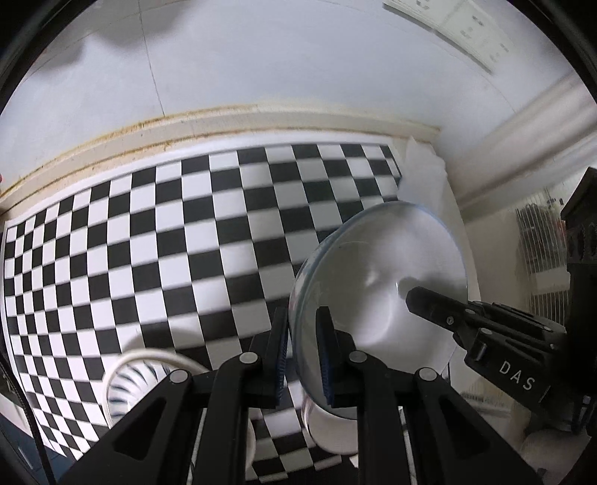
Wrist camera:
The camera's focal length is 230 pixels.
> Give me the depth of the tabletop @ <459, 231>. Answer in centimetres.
38.5
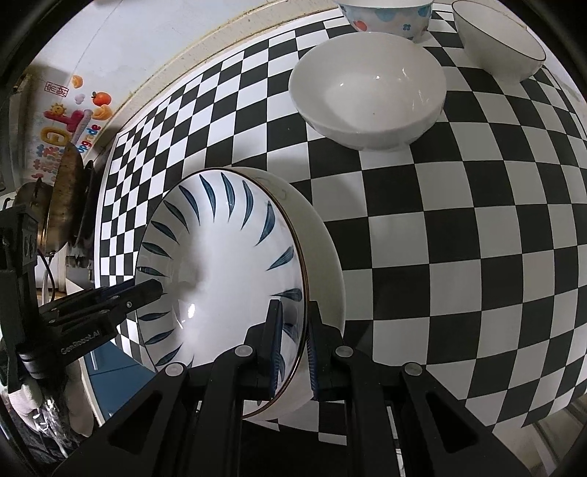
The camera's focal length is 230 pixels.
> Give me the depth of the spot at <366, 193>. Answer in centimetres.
15.0
